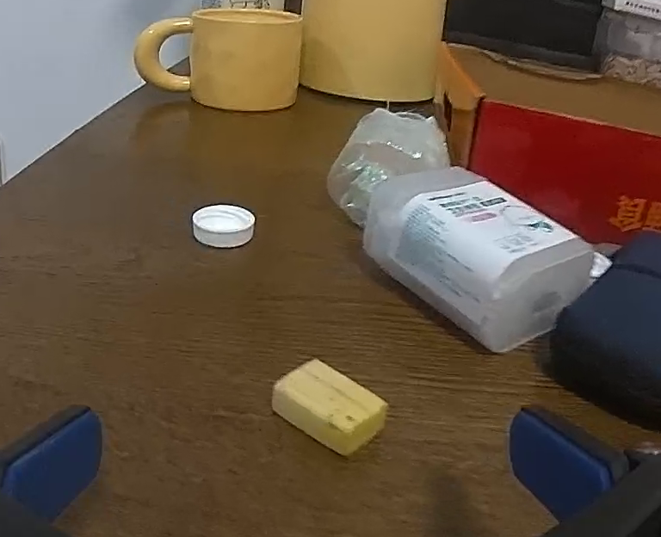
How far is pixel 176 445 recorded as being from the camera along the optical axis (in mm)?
190

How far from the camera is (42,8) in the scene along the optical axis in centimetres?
81.1

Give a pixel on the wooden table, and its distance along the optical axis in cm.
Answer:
(105,298), 25.6 cm

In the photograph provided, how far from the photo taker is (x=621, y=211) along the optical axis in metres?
0.332

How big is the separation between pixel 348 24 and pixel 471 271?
388mm

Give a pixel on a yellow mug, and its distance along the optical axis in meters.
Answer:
[245, 60], 0.500 meters

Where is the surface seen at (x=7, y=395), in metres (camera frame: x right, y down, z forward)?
(-0.110, 0.044, 0.197)

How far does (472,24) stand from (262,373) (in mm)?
584

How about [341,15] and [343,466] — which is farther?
[341,15]

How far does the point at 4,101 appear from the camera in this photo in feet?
2.894

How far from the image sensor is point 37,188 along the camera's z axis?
13.63 inches

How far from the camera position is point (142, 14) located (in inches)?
31.91

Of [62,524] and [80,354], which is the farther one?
[80,354]

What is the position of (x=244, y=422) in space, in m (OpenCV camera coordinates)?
(-0.027, 0.050, 0.202)

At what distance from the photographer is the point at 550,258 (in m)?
0.242

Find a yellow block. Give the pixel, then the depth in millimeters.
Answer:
(329, 408), 195 millimeters

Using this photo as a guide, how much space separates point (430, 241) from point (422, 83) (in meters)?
0.380

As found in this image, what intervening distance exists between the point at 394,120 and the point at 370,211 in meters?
0.074

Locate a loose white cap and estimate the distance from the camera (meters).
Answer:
[224,225], 0.306 meters

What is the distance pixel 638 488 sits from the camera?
0.275 feet

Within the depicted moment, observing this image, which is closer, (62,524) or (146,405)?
(62,524)

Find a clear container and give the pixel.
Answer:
(471, 249)
